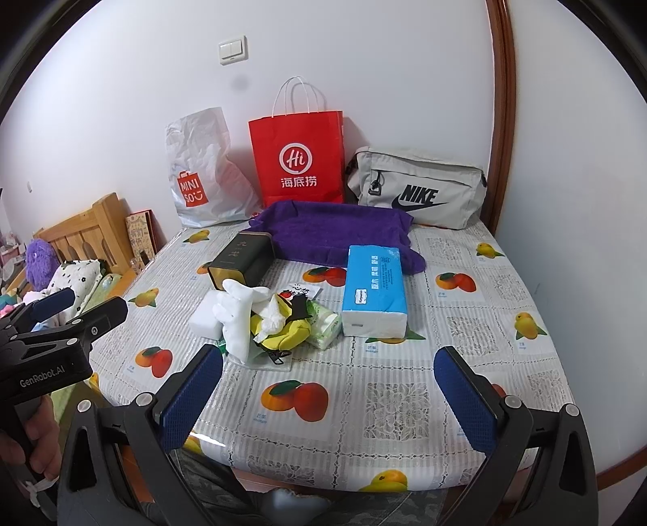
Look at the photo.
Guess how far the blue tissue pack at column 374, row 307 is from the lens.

approx. 31.7 centimeters

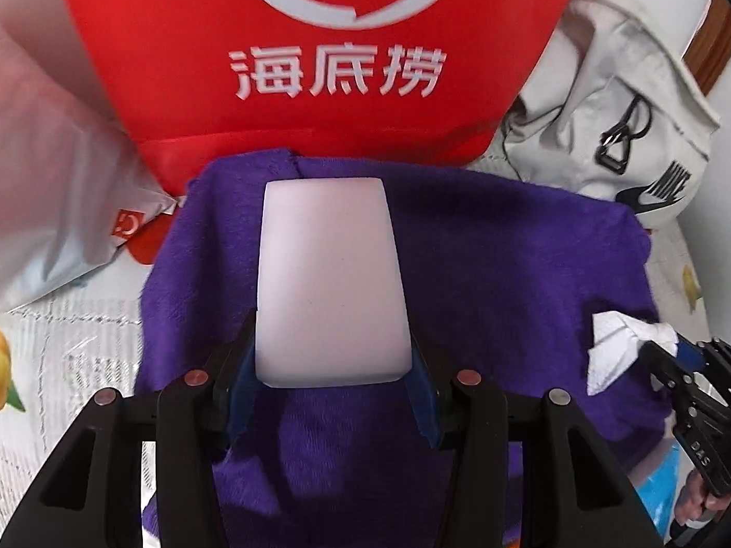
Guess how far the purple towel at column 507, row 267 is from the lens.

approx. 18.6 centimeters

